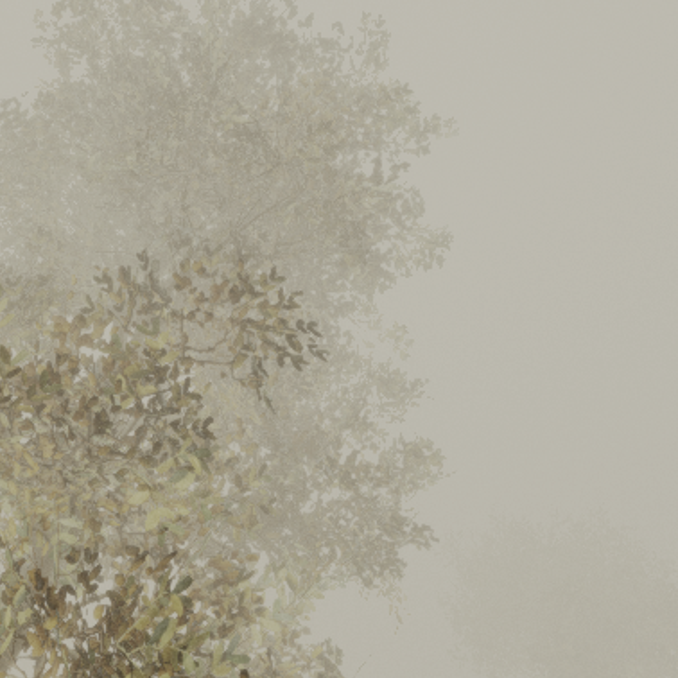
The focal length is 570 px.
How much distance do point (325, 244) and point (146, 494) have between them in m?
5.03

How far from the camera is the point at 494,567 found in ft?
112

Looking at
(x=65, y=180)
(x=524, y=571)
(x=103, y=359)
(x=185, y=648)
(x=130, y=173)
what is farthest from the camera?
(x=524, y=571)

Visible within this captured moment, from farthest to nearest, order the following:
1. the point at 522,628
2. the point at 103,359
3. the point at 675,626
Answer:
the point at 522,628 > the point at 675,626 > the point at 103,359

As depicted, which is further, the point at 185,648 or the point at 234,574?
the point at 234,574

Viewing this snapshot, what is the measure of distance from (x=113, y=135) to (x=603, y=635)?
1229 inches

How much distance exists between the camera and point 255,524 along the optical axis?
6.54 m

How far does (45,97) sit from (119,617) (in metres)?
7.46

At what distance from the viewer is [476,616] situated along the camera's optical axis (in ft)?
108

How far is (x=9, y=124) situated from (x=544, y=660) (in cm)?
2862

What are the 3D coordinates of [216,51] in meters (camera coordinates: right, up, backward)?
(-1.64, 3.81, -6.96)

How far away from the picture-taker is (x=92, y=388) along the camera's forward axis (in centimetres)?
433

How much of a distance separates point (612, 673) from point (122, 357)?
29385mm

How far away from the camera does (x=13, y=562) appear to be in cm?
346

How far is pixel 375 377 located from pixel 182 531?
27.3 feet

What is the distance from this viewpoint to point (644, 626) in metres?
30.3

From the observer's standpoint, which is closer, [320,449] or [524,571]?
[320,449]

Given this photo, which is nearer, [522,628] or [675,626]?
[675,626]

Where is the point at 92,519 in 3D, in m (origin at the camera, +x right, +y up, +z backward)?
(-1.89, -1.34, -4.37)

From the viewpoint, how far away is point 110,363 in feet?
14.3

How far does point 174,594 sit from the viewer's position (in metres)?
3.39

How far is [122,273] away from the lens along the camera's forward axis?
5.08m
